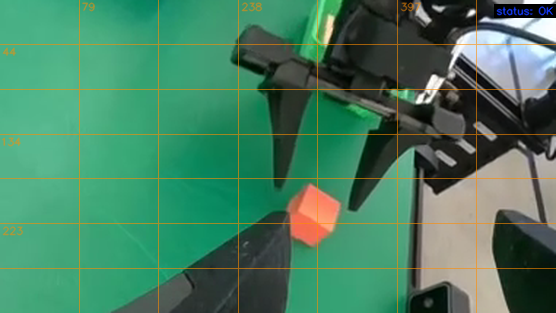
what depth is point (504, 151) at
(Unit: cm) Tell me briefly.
71 centimeters, roughly.

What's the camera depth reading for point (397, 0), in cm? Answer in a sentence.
It's roughly 32 centimeters from the lens.

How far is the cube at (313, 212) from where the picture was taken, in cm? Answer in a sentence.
Its depth is about 35 centimeters.

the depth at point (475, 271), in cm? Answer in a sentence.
That's 178 centimeters.

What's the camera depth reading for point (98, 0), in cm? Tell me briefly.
Estimated at 39 centimeters.

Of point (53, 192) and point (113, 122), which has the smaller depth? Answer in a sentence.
The closer one is point (53, 192).

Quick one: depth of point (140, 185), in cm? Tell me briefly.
Roughly 32 centimeters from the viewpoint.

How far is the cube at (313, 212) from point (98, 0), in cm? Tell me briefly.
Best guess: 23 centimeters.

